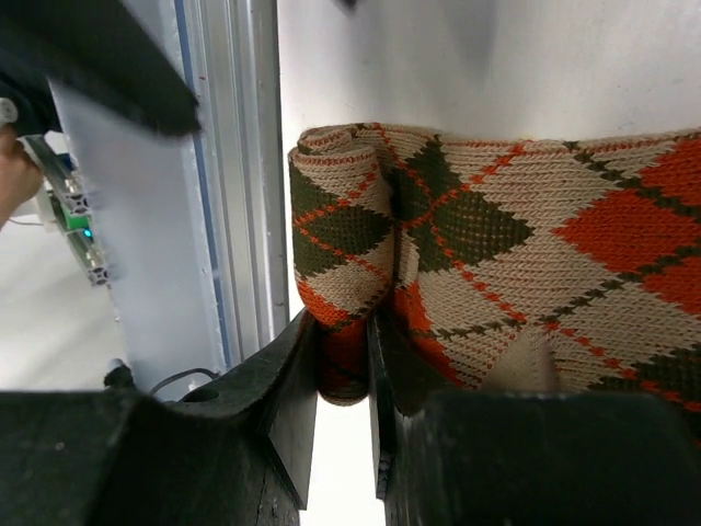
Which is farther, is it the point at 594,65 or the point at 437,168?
the point at 437,168

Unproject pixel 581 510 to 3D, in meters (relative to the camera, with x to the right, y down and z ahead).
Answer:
(0.015, 0.017, 0.029)

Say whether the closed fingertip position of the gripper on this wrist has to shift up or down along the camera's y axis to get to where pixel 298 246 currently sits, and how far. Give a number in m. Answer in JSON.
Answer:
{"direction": "up", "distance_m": 0.023}

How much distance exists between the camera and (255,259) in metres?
0.226

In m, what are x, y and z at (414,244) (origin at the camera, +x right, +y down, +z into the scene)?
(0.015, -0.004, 0.117)

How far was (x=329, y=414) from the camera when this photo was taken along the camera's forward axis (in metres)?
0.218

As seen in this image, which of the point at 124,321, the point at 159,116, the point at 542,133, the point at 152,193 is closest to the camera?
the point at 159,116

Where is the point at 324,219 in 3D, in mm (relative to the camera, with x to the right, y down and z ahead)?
(-9, -11, 114)

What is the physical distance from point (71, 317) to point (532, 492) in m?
1.060

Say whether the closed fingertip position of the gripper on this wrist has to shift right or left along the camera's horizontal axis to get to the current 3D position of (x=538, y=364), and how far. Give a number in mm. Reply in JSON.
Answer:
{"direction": "right", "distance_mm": 45}

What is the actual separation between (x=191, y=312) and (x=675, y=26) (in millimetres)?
344

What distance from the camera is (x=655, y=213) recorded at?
0.251ft

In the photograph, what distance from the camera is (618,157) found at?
7.8cm

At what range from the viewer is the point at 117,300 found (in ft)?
2.144

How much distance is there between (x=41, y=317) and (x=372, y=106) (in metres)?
1.000

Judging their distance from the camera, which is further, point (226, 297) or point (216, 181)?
point (226, 297)

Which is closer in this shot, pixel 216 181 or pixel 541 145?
pixel 541 145

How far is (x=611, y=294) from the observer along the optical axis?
84 mm

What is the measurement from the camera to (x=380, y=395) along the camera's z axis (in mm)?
75

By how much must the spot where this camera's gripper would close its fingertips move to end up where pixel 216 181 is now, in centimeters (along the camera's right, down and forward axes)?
(-7.3, -6.2, 8.5)

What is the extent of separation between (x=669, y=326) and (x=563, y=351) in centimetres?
2.1

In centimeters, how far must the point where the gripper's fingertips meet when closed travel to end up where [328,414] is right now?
9.3

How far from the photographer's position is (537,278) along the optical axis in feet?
0.303

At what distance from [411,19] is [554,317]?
3.26 inches

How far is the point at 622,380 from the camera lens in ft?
0.284

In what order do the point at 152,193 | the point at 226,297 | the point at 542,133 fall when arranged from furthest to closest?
the point at 152,193 → the point at 226,297 → the point at 542,133

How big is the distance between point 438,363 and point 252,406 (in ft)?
0.186
